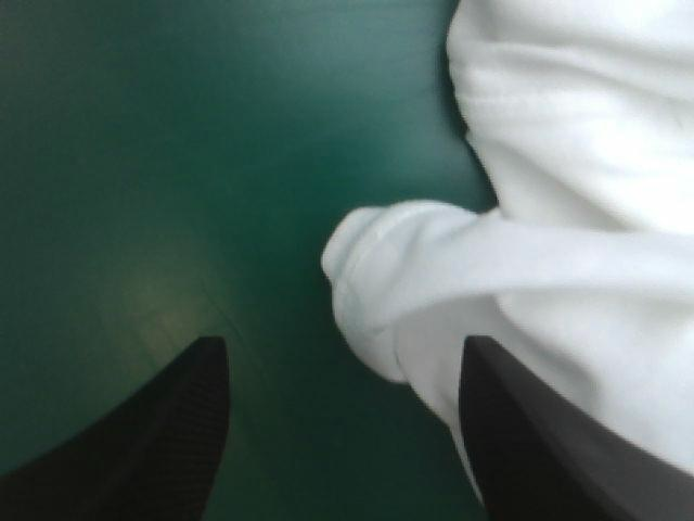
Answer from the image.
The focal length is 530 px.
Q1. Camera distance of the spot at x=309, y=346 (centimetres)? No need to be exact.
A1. 17 cm

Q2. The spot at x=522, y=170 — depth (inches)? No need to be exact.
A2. 6 in

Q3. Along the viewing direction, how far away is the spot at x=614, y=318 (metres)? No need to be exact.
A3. 0.15 m

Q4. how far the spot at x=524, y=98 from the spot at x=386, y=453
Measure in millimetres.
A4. 121 mm

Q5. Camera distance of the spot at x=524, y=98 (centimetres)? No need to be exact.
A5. 13 cm

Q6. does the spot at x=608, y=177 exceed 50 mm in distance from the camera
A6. yep

